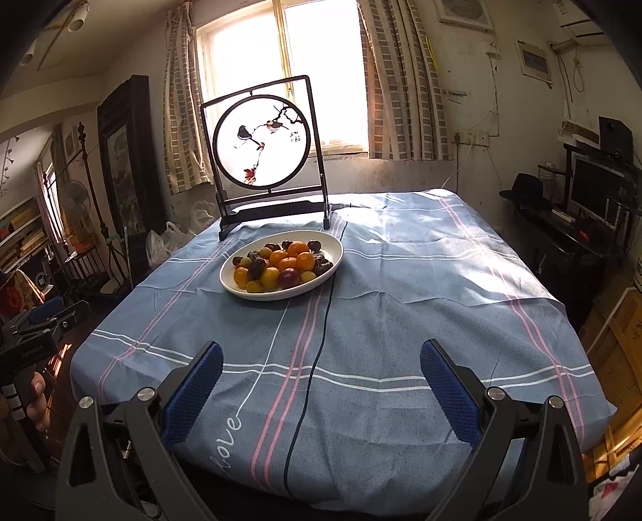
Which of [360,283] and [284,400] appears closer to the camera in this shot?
[284,400]

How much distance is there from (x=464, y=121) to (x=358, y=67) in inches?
25.91

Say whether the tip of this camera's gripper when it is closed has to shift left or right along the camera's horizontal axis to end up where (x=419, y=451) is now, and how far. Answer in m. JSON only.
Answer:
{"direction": "right", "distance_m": 0.086}

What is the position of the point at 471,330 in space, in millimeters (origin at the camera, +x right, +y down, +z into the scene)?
(203, 79, 288)

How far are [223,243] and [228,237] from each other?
6.2 cm

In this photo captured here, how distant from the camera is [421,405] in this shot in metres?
0.21

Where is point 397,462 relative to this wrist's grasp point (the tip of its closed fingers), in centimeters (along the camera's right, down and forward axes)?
(6.5, 13.1, 3.4)

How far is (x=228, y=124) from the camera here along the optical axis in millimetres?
610

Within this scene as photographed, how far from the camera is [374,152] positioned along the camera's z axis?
44.20 inches

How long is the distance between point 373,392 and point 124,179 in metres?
2.08

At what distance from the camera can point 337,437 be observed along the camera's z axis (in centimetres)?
19.6

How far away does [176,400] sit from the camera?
0.06 m

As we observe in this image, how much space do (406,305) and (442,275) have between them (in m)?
0.12

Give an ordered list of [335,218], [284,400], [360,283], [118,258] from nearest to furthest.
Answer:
[284,400] → [360,283] → [335,218] → [118,258]

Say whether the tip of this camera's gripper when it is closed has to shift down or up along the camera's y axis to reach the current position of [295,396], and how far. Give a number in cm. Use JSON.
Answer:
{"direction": "down", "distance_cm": 10.2}

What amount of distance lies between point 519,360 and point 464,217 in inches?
19.08

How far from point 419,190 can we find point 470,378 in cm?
140.9

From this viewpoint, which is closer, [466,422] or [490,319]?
[466,422]

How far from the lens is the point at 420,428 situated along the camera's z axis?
0.19 meters

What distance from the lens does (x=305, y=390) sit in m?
0.26

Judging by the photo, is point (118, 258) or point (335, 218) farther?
point (118, 258)

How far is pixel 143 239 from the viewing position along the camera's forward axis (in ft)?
4.87

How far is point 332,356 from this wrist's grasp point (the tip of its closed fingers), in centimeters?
18.4

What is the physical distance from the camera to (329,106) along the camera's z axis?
1.16 meters

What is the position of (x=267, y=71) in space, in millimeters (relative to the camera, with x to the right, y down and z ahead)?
(-325, -1176, 1062)

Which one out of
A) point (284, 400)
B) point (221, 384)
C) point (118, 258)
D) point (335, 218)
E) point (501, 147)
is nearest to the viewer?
point (284, 400)

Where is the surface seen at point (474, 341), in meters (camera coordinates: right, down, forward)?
(0.199, 0.090, 0.272)
